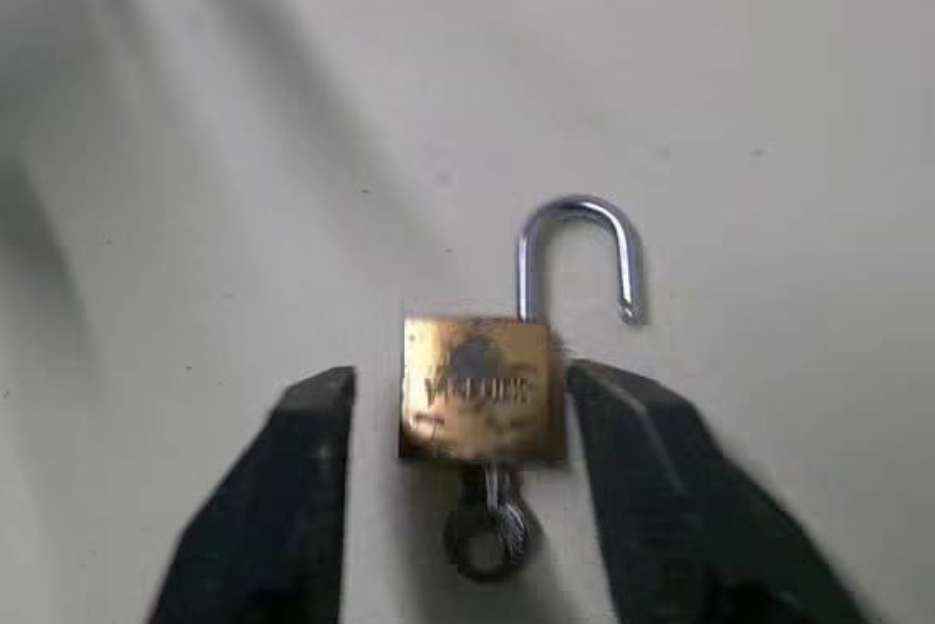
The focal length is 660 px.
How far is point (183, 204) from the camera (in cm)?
15.1
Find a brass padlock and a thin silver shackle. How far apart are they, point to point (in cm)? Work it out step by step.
Brass padlock: pixel (479, 384), depth ~ 10.5 cm
Thin silver shackle: pixel (597, 209), depth ~ 11.2 cm
Difference across the image ~ 3.6 cm
Depth difference = 11.2 - 10.5 = 0.7 cm
Total distance = sqrt(difference across the image**2 + depth difference**2) = sqrt(3.6**2 + 0.7**2) = 3.7 cm
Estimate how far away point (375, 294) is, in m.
0.124
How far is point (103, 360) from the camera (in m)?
0.143
